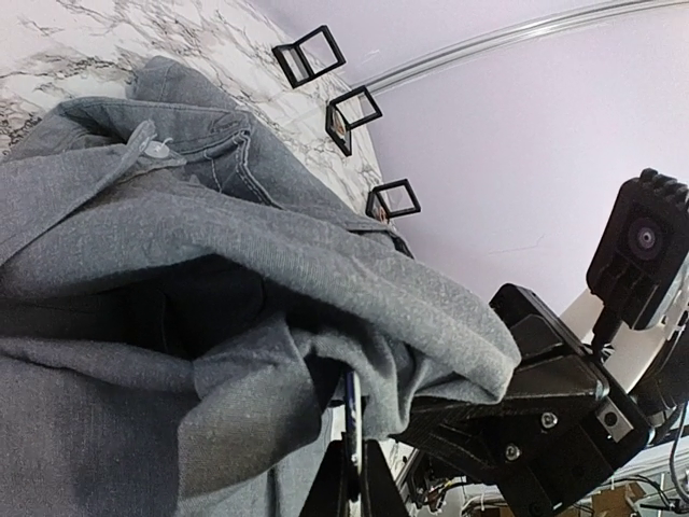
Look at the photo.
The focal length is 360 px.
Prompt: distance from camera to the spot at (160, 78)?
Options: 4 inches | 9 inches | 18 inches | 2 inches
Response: 9 inches

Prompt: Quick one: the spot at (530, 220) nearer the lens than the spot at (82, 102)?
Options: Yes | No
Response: No

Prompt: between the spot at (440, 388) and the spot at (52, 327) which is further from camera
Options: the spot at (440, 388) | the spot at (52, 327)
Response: the spot at (52, 327)

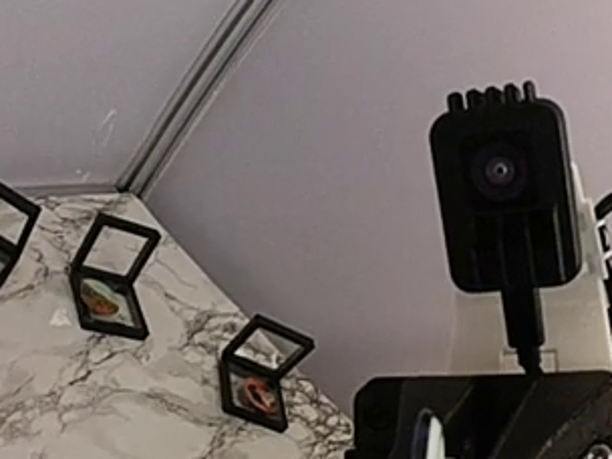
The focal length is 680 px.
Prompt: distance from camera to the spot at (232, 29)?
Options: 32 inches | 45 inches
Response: 32 inches

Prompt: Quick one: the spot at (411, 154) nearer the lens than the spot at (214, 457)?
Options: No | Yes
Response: No

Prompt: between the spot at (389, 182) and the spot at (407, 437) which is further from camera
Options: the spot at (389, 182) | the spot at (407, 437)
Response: the spot at (389, 182)

